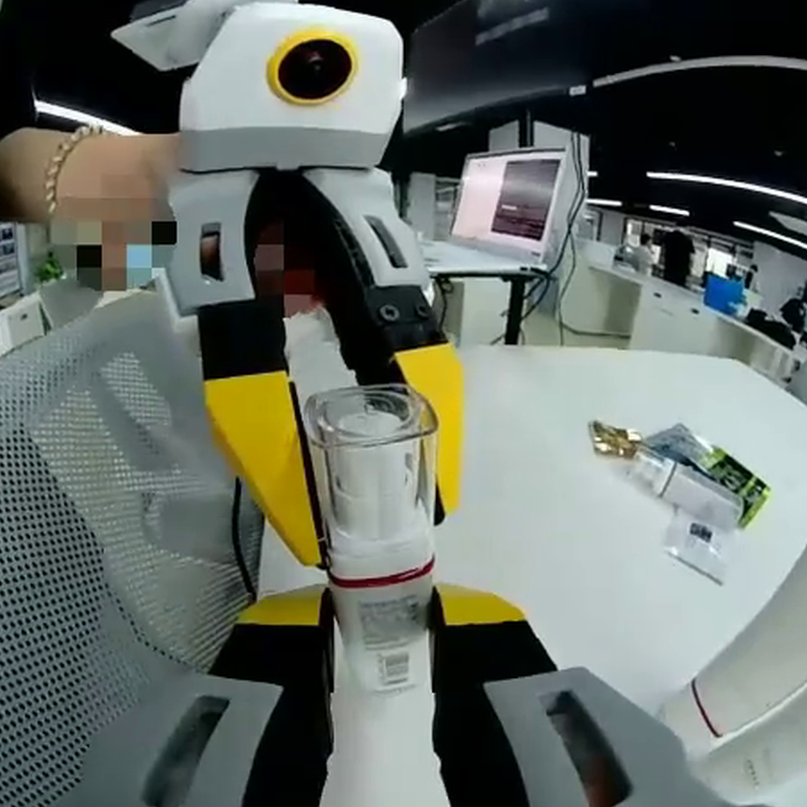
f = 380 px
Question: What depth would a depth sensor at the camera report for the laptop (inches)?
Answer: 25.4 inches

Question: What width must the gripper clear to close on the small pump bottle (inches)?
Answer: 1.1 inches

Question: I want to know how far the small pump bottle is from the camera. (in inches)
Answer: 3.3 inches

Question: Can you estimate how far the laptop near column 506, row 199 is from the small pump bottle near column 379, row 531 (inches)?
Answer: 30.8 inches

